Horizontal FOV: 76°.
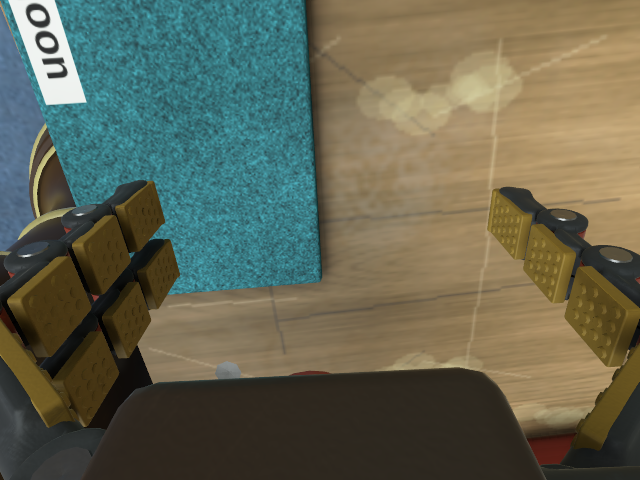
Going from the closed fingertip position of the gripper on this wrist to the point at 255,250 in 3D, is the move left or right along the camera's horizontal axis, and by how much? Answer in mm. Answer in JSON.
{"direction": "left", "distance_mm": 40}

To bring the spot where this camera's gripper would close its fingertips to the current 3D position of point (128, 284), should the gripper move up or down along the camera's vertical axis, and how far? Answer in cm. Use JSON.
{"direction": "down", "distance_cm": 2.4}

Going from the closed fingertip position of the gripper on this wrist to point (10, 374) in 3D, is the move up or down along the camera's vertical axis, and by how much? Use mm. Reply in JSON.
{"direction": "down", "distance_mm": 32}

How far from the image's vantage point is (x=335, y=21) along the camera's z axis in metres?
0.191

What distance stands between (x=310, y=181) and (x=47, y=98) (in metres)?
0.130

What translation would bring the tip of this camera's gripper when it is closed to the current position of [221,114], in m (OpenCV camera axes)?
(-0.051, -0.053, 0.030)

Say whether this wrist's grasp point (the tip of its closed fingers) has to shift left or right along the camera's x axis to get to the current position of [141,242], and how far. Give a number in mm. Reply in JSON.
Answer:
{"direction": "left", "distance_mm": 67}

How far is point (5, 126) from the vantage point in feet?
3.387

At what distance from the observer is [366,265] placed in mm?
257

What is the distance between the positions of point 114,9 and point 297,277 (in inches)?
6.31

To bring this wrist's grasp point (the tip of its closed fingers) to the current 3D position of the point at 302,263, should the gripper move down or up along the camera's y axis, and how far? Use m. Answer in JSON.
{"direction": "down", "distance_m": 0.023}

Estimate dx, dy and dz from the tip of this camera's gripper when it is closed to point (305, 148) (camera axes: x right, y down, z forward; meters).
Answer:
(-0.010, -0.038, 0.041)

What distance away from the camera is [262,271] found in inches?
9.58

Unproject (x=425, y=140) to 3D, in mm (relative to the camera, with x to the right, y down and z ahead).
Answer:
(57, -54, 221)

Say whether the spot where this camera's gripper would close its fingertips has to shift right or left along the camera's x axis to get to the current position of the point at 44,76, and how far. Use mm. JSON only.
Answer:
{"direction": "left", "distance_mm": 129}

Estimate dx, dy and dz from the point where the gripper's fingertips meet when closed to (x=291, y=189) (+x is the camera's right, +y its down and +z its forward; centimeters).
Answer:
(-1.8, -1.9, 5.1)

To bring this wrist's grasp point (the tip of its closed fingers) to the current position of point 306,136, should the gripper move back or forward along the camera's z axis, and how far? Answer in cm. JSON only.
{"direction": "forward", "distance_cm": 3.8}

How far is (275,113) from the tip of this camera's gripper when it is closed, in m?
0.067

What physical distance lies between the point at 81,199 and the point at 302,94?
12.9 centimetres

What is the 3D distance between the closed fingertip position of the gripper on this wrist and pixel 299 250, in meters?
0.073
